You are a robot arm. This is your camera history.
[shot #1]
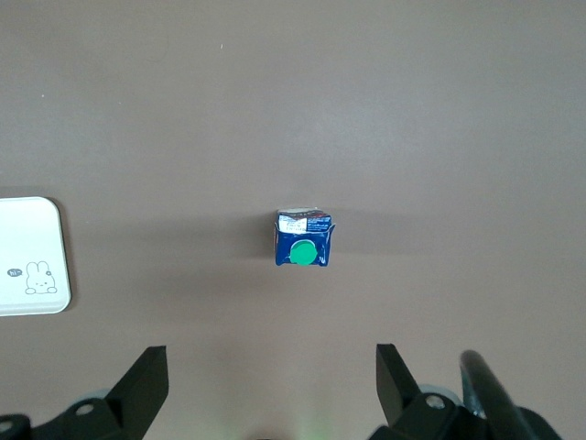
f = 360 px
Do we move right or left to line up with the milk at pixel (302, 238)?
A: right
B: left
A
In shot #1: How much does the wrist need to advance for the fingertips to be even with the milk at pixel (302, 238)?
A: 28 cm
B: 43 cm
A
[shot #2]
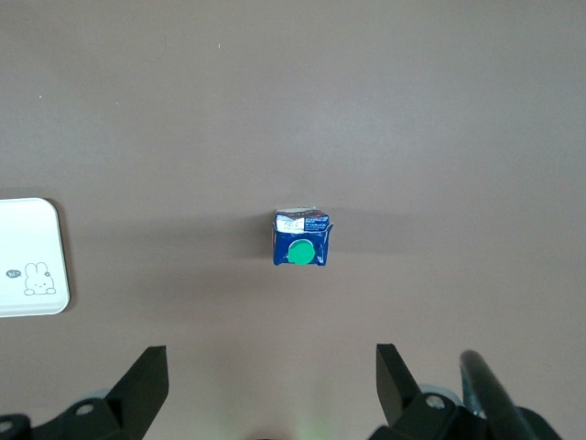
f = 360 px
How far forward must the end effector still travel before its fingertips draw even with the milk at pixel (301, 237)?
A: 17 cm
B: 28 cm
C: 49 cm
B
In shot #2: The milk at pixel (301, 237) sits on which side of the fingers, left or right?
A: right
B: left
A
